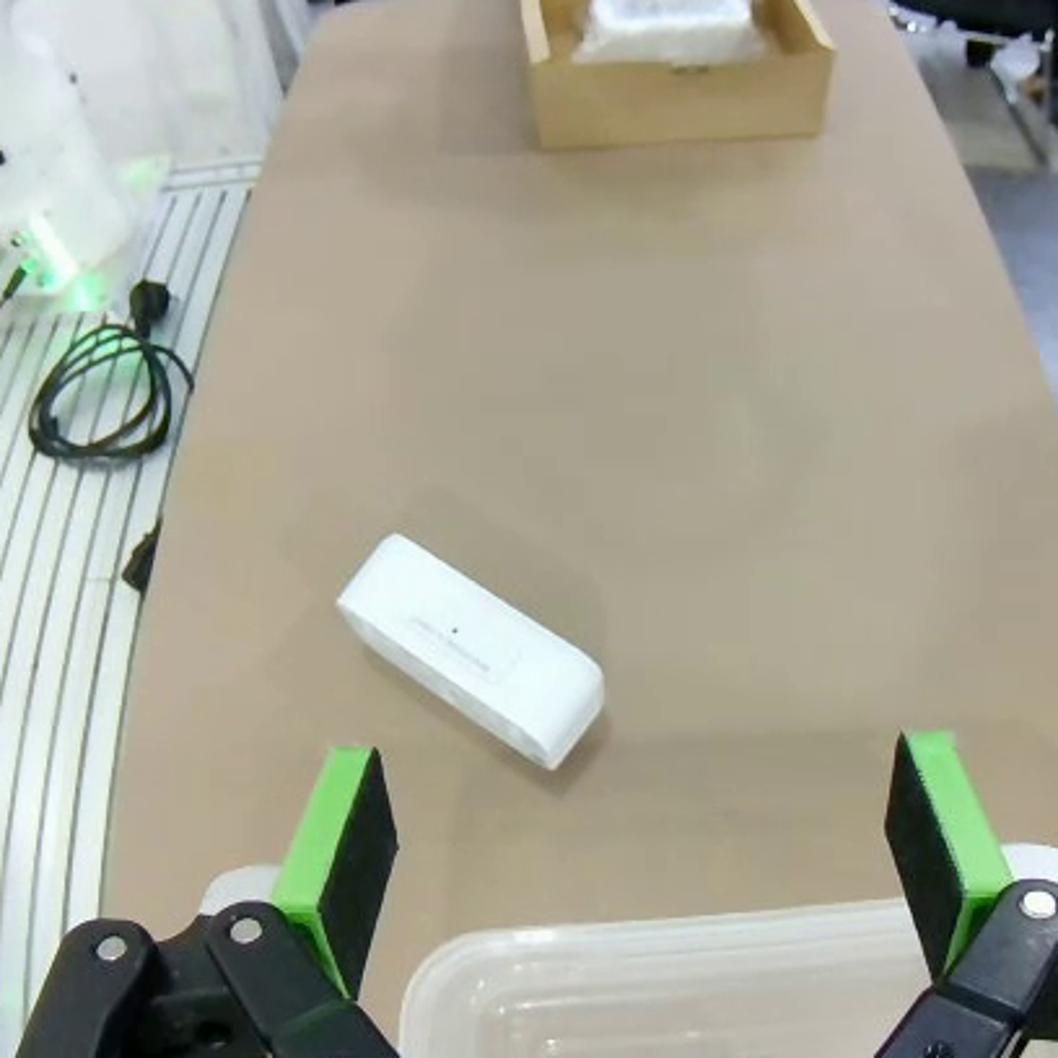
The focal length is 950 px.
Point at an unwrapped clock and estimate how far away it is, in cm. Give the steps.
Position in the image: (473, 652)
Opposite edges: (358, 568), (587, 728)
Apparent size = √((587 − 358)² + (728 − 568)²) = 279 px
Physical size ≈ 13.8 cm
Depth = focal length × physical size / apparent size = 950 × 13.8 / 279 = 47.0 cm
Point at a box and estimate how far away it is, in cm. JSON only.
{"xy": [675, 86], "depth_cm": 70.4}
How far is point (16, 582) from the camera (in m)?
0.671
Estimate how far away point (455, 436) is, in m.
0.591
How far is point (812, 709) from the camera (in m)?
0.500
